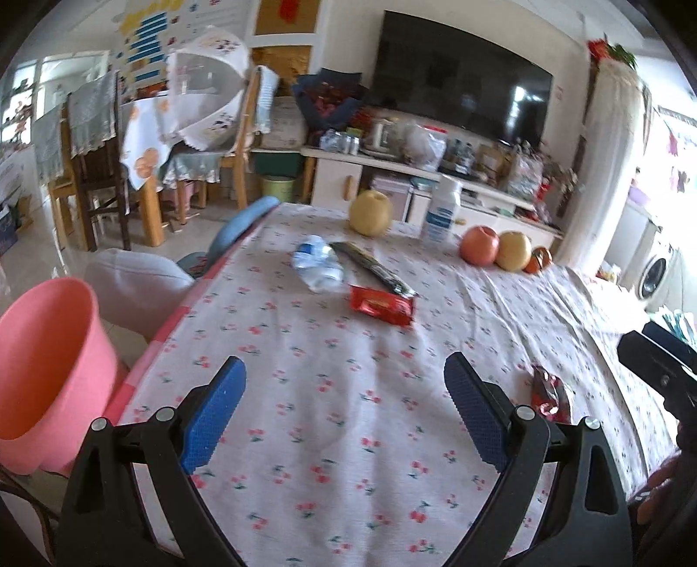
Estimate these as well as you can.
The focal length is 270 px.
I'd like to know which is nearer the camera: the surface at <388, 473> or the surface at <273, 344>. The surface at <388, 473>.
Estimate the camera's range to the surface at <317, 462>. Approximately 16 cm.
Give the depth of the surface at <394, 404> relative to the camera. Approximately 21 cm.
